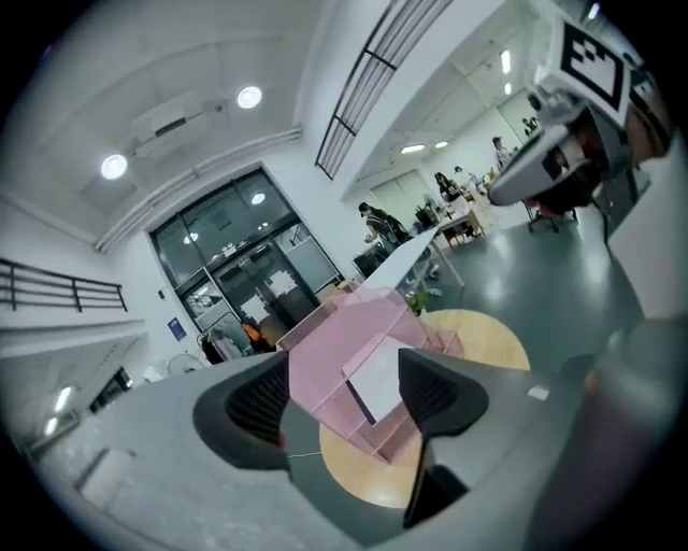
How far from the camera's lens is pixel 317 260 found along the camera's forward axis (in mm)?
3879

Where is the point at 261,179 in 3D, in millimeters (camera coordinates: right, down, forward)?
(-2141, -2490, 3662)

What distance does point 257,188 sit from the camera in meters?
3.585

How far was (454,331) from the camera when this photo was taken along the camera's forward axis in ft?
1.008

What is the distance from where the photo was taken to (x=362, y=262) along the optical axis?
3.480m

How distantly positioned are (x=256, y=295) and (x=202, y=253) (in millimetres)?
1546

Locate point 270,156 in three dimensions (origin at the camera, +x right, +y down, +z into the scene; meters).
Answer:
(-1.911, -3.080, 3.513)

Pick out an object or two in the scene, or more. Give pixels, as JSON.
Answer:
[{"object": "notebook", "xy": [378, 379]}]

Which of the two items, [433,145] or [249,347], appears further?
[433,145]

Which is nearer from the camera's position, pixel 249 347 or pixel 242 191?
pixel 249 347

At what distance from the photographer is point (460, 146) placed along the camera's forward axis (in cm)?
373.7

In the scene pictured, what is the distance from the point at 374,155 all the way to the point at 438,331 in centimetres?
358.2

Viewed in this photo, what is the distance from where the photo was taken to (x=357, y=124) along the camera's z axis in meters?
2.418

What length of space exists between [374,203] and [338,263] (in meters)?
2.174

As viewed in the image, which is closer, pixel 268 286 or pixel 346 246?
pixel 268 286

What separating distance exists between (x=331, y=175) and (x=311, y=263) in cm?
235.4

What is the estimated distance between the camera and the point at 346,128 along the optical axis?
2.591 metres

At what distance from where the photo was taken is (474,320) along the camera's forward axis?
1.238 feet
